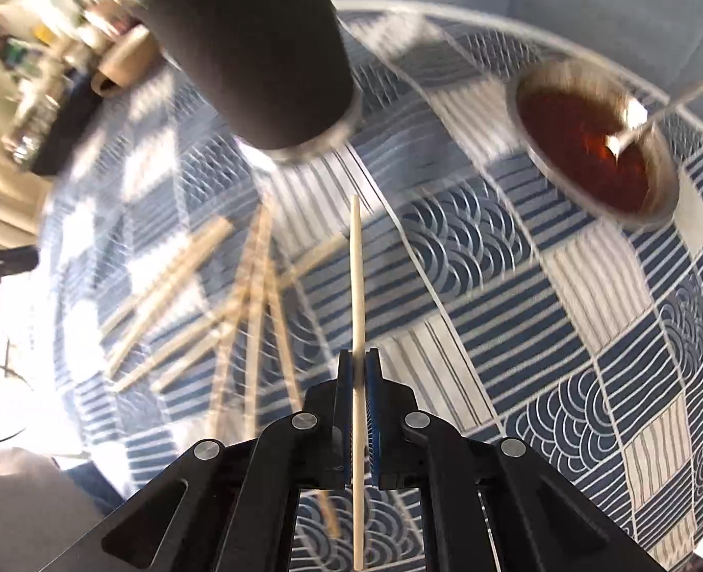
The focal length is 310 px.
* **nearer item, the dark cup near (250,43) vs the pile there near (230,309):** The dark cup
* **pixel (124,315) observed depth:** 0.21m
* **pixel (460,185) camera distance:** 0.18m
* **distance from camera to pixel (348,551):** 0.14m
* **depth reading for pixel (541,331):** 0.16m
